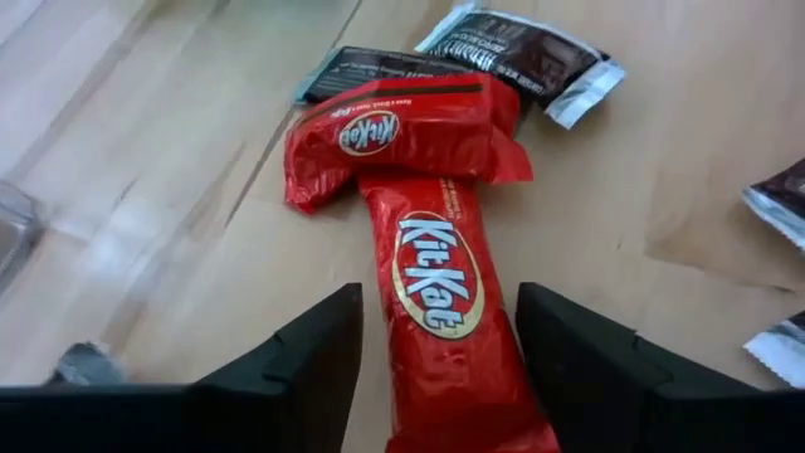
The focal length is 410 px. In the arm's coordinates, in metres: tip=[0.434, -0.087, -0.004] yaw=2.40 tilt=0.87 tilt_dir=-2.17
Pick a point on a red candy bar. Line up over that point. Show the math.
Red candy bar: at (443, 302)
Where the gripper would land: (443, 301)
Offset right in the image ≈ 0.000 m
Offset up in the image ≈ -0.005 m
Image right, in the arm's axes = (cos(yaw), sin(yaw)) = (cos(2.40), sin(2.40)) = (-0.737, 0.675)
Image up, in the arm's axes = (-sin(yaw), cos(yaw)) = (-0.675, -0.737)
Move = offset right * image right + offset up * image up = 0.000 * (-0.737, 0.675) + (-0.005) * (-0.675, -0.737) = (0.003, 0.004) m
New position = tip + move = (0.434, -0.087) + (0.003, 0.004) = (0.437, -0.083) m
Length of the move = sqrt(0.003^2 + 0.004^2) = 0.005 m
Lined up to begin with (within 0.02 m)? 0.005 < 0.02, so yes
